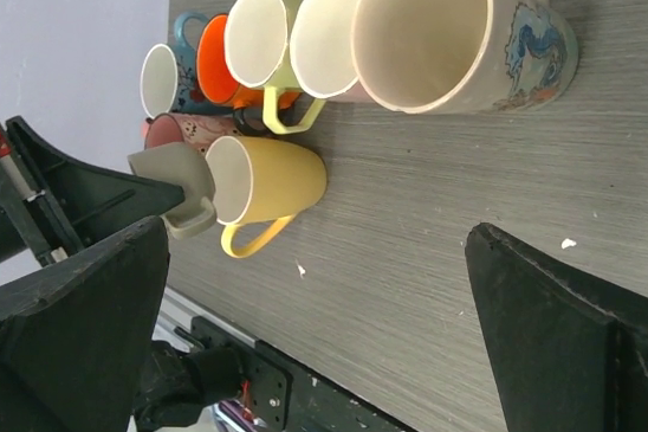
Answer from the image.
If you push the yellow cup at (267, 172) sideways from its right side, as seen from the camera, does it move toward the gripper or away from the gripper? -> away from the gripper
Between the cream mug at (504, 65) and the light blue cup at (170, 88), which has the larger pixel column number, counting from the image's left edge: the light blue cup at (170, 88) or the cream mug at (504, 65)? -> the cream mug
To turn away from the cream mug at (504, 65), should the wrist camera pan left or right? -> left
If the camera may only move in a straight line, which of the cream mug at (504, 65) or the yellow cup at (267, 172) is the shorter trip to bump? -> the cream mug
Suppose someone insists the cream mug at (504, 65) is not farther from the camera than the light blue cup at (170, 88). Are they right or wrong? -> right
